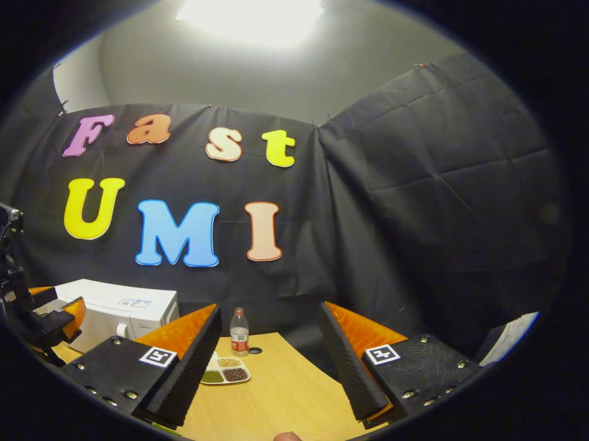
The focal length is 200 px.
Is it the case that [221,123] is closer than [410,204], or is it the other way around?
[410,204]

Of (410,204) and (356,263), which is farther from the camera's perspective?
(356,263)

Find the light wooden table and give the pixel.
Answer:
[278,391]

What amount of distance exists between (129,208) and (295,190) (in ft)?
2.578

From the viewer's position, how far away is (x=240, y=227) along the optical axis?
823 millimetres

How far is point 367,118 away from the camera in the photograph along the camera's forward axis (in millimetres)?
800

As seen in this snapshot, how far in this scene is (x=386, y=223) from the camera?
0.730m

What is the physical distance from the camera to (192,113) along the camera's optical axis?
81.3 centimetres

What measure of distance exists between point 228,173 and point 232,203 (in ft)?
0.554

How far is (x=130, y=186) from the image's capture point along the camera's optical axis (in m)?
0.605

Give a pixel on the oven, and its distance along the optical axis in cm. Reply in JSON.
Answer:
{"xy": [118, 309], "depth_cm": 29.0}

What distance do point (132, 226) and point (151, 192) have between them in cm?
18.7

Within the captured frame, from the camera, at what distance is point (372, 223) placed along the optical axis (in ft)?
2.652

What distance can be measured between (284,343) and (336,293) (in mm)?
372

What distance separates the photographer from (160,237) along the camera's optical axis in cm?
64.3

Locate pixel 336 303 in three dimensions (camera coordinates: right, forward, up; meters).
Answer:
(0.214, 0.858, -0.449)

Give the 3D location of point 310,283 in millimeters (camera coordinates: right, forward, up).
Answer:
(82, 872, -331)

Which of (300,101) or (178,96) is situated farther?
(300,101)

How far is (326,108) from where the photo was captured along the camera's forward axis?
1488 mm
